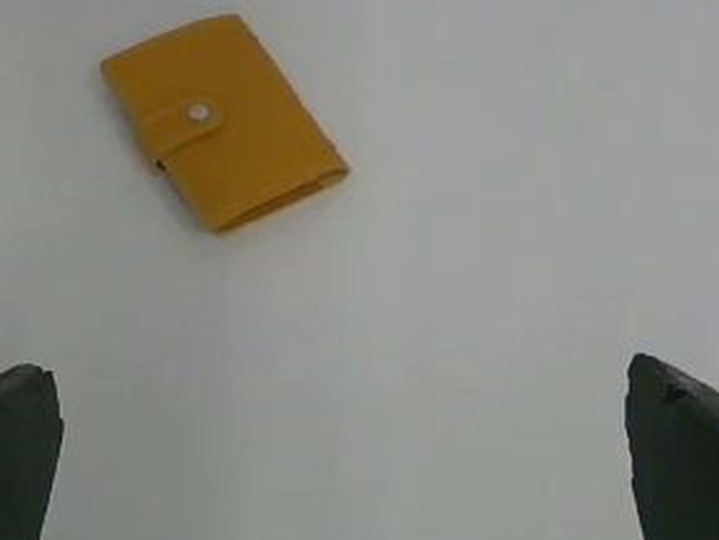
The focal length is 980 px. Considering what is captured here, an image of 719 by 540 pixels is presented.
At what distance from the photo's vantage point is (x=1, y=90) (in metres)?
0.46

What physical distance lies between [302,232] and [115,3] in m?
0.16

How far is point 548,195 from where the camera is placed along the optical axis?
1.597 ft

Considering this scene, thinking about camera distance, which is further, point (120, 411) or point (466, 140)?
point (466, 140)

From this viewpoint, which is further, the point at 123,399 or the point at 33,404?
the point at 123,399

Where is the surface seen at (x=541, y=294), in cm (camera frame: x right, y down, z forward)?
(8.5, 1.2, 46.0)

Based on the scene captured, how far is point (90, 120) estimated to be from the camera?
0.46m

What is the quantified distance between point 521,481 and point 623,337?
3.53 inches

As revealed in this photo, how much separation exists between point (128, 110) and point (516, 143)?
194 millimetres

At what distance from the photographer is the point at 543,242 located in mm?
474

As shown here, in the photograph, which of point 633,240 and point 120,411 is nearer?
point 120,411

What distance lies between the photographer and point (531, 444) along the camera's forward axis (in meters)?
0.42

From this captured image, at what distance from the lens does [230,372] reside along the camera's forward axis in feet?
1.36

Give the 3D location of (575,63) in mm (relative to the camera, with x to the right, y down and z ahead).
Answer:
(117, -112, 530)

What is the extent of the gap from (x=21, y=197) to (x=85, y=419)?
0.11 metres

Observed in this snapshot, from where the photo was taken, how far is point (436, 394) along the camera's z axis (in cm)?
42.8

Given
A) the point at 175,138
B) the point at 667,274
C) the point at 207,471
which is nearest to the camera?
the point at 207,471

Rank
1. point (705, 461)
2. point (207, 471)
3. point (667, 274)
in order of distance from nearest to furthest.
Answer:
point (705, 461) → point (207, 471) → point (667, 274)

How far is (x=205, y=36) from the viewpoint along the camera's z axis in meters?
0.47

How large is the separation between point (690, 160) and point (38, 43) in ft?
1.11

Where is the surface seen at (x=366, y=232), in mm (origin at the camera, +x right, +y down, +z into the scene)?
(3, -18, 458)

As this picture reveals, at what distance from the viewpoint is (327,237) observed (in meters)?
0.45

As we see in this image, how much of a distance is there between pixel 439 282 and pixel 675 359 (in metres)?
0.12
